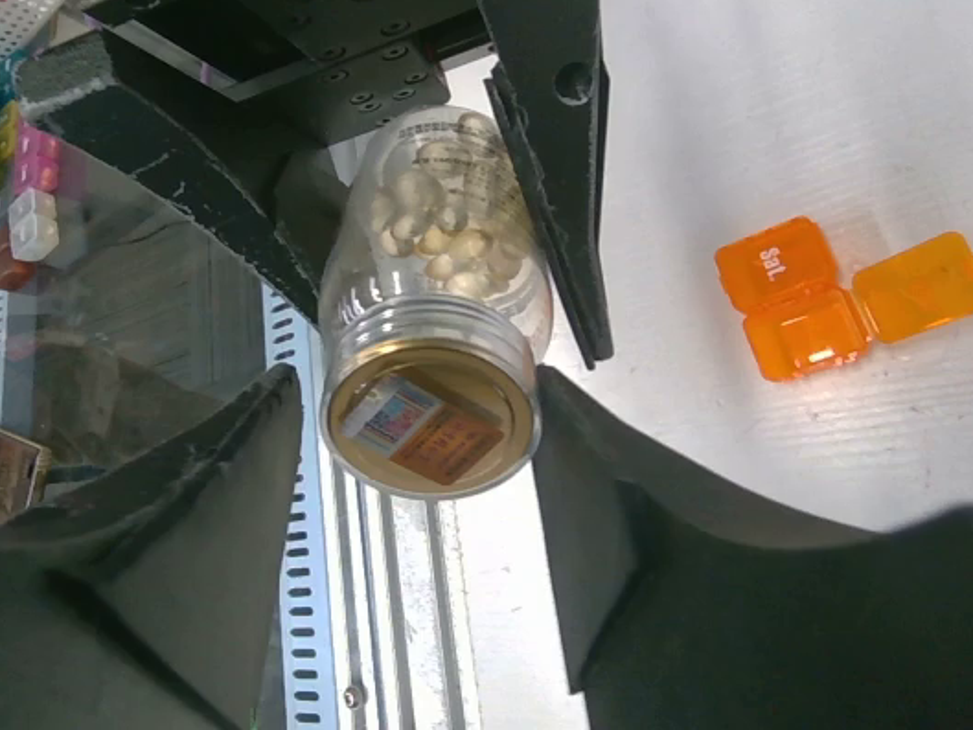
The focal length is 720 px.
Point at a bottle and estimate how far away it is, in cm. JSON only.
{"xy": [438, 311], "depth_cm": 12.8}
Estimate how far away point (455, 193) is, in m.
0.15
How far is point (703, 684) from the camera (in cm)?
6.3
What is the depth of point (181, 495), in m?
0.08
